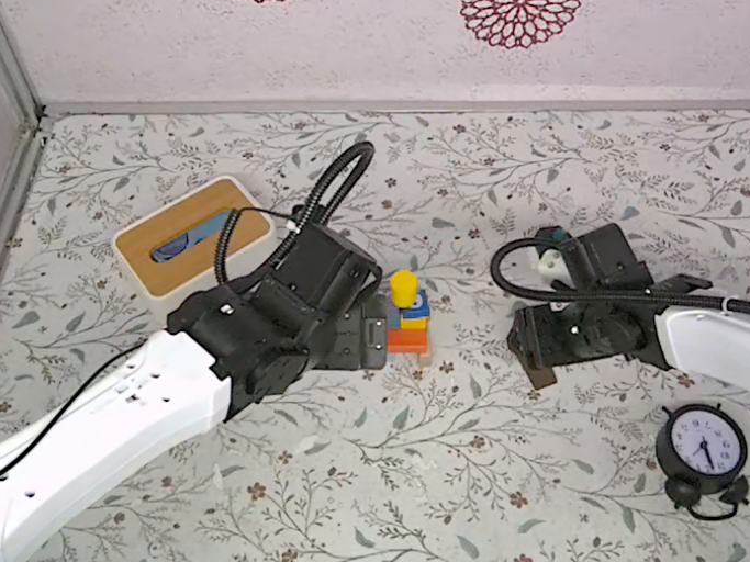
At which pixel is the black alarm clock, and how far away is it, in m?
(701, 448), 0.875 m
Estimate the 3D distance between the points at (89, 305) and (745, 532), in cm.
79.1
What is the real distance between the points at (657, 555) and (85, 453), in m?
0.620
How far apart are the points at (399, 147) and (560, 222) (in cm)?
25.7
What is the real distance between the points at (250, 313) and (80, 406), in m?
0.131
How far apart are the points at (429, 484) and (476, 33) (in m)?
0.640
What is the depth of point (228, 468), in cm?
88.9
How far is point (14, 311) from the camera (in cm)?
102.2
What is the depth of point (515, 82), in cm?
126.4
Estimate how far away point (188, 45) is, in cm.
120.2
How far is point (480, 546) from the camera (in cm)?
83.8
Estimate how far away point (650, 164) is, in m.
1.179
